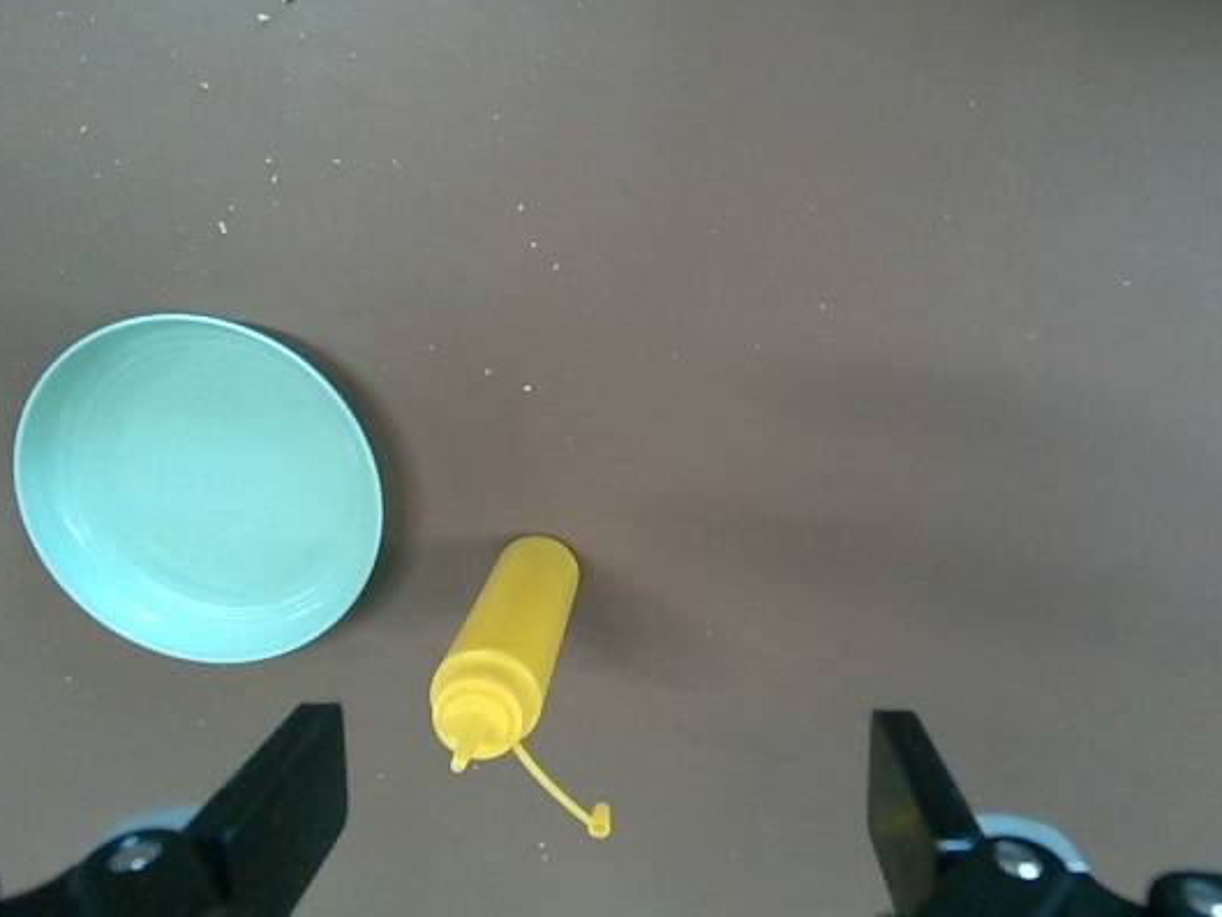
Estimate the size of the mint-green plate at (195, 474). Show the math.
True size ≈ 19.7 cm
Edges: (64, 353), (333, 623)
Apparent size = sqrt((333 - 64)^2 + (623 - 353)^2) = 381 px
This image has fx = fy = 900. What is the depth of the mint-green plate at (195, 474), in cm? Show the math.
Distance from the camera = focal length * true size / apparent size = 900 * 19.7 / 381 = 46.5 cm
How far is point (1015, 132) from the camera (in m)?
0.44
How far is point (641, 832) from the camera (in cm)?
55.3
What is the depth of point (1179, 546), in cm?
49.1
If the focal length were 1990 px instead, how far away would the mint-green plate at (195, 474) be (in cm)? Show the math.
Distance from the camera = focal length * true size / apparent size = 1990 * 19.7 / 381 = 102.9 cm
